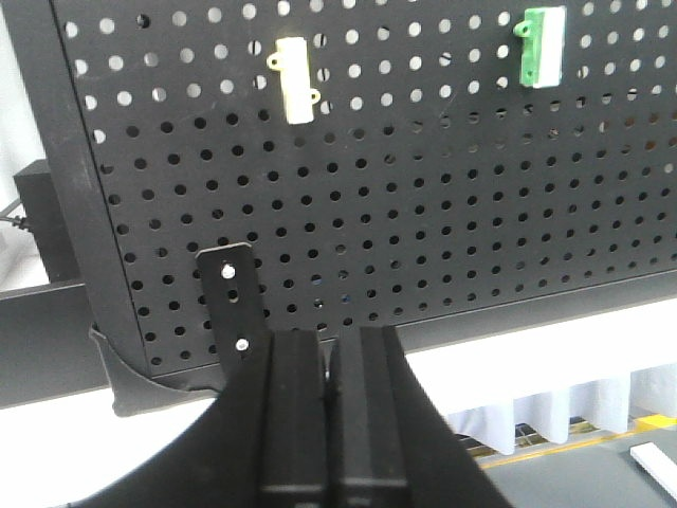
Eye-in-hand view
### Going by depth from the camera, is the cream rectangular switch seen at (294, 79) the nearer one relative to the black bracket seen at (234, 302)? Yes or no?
yes

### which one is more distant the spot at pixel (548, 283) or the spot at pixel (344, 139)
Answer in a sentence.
When the spot at pixel (548, 283) and the spot at pixel (344, 139) are compared by camera distance, the farther is the spot at pixel (548, 283).

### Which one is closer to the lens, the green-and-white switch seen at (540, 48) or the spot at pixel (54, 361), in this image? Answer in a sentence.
For the green-and-white switch seen at (540, 48) versus the spot at pixel (54, 361), closer to the camera is the green-and-white switch seen at (540, 48).

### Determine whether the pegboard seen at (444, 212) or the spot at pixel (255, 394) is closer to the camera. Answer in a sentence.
Looking at the pegboard seen at (444, 212) and the spot at pixel (255, 394), the camera sits closer to the spot at pixel (255, 394).

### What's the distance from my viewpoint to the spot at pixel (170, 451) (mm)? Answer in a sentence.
The depth at the spot at pixel (170, 451) is 72 mm.

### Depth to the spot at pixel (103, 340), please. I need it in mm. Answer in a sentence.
The spot at pixel (103, 340) lies at roughly 276 mm from the camera.

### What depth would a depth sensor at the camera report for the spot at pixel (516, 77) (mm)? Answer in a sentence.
The distance from the camera to the spot at pixel (516, 77) is 276 mm.

